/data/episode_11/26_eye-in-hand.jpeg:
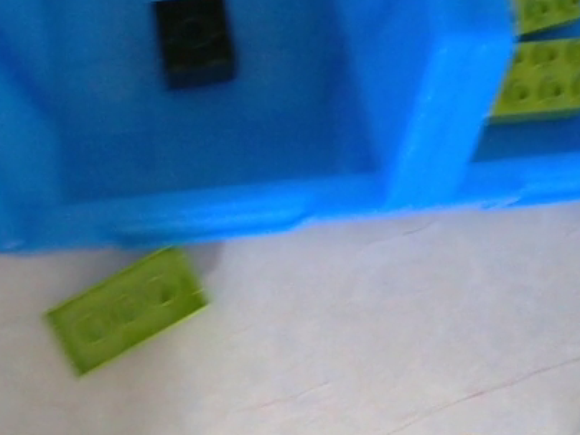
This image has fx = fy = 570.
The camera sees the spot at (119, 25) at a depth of 10 inches.
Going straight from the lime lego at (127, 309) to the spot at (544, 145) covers 8 inches.
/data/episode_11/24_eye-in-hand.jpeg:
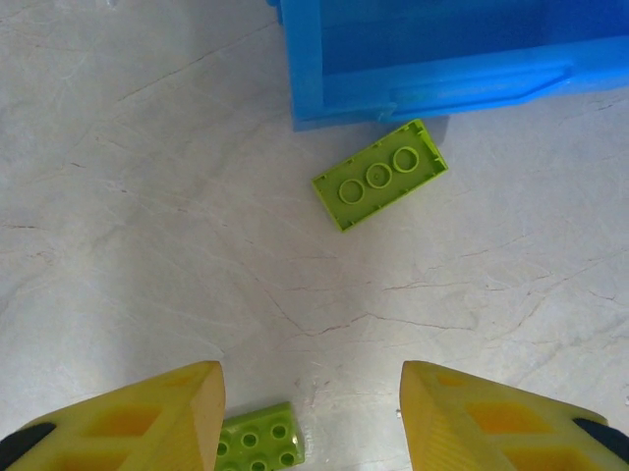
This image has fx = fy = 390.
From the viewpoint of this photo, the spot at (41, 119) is 8 inches away.
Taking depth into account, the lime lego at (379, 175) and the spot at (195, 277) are 4 inches apart.
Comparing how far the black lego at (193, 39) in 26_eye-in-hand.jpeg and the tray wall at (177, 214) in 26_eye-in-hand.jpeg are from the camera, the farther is the black lego.
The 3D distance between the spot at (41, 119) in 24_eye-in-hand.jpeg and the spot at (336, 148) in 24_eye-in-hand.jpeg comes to 6 inches.
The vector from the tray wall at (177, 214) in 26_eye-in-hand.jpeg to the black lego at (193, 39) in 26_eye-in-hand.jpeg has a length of 3 inches.
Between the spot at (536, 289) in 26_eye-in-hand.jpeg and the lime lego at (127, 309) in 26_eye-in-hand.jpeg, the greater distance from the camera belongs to the spot at (536, 289) in 26_eye-in-hand.jpeg.
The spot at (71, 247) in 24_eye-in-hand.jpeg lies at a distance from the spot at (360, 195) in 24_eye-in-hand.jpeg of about 6 inches.
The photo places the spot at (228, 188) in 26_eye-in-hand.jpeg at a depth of 8 inches.
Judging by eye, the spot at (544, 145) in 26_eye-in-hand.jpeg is 11 inches from the camera.
